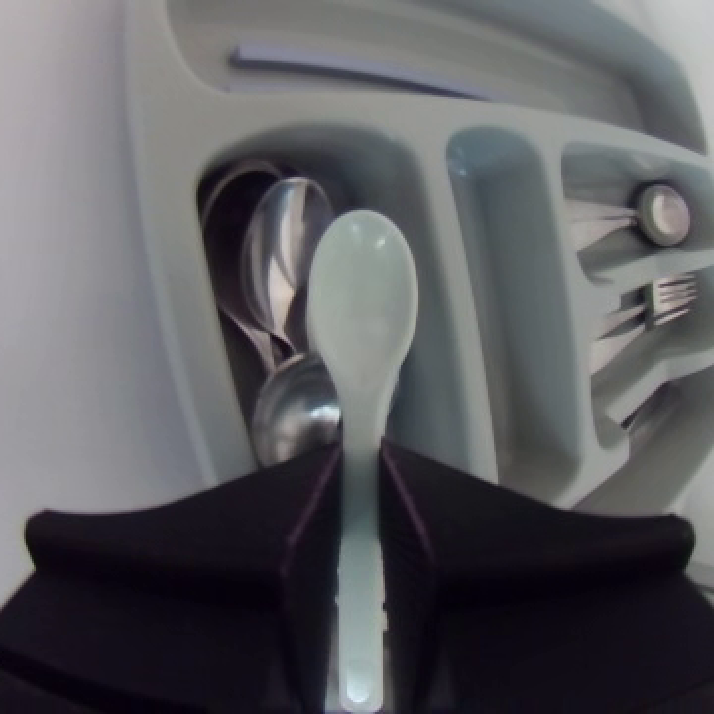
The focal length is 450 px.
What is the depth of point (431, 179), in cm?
11.1
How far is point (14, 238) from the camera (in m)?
0.090
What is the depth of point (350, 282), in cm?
10.5
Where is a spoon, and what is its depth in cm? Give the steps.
Location: (290, 221)
Opposite edges: (269, 330), (298, 178)
Size in the image = sqrt((298 - 269)^2 + (330 - 178)^2) = 155 px
Real size: about 3.8 cm
Distance from the camera = focal length * real size / size in the image = 450 * 3.8 / 155 = 11.0 cm
